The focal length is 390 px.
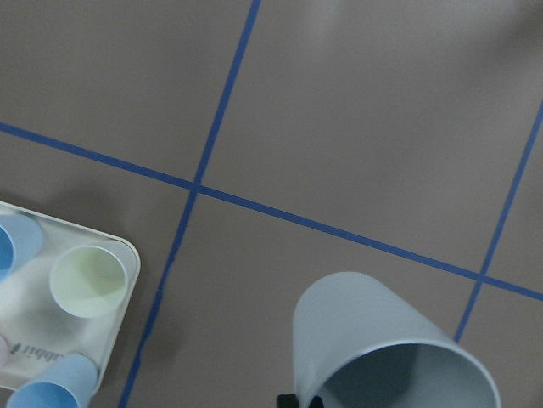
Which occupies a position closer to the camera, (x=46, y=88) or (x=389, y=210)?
(x=46, y=88)

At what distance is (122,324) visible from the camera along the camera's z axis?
526 mm

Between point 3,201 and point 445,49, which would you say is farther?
point 445,49

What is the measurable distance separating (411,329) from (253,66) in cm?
41.1

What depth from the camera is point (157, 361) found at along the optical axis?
52.7cm

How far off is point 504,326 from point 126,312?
52.8 centimetres

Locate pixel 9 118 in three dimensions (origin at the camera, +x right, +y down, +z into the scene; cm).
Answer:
(-29.0, -9.7, 43.5)

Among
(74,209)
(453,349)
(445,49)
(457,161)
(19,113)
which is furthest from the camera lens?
(457,161)

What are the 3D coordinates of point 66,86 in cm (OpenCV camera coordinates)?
(-23.1, -13.5, 44.2)

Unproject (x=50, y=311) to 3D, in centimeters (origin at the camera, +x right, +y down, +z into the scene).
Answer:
(-27.7, 13.2, 49.2)

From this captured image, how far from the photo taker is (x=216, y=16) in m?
0.465

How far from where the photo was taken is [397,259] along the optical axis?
566mm

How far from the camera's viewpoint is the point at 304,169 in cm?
54.3

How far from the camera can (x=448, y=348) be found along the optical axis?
149 mm

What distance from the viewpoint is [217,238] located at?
523mm

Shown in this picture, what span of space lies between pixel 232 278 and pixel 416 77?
1.231 ft

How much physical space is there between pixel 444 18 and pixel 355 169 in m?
0.237

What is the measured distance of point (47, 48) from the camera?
429 millimetres

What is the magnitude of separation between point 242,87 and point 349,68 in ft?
0.485

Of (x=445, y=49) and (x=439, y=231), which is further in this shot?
(x=439, y=231)

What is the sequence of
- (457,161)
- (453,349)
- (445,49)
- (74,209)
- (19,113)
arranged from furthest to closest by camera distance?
(457,161) > (445,49) > (74,209) > (19,113) > (453,349)

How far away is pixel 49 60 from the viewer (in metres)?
0.432

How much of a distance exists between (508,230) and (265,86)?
0.396 meters
